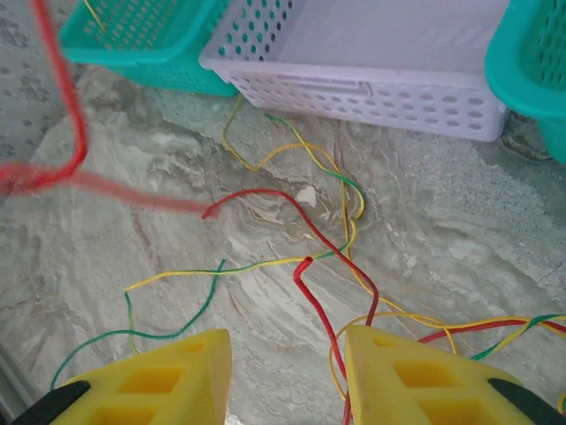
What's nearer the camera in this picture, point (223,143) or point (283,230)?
point (283,230)
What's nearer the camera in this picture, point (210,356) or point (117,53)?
point (210,356)
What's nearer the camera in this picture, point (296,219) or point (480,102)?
point (480,102)
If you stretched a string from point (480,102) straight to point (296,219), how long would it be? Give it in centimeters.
16 cm
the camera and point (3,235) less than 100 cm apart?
yes
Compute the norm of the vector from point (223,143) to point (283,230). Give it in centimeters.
13 cm
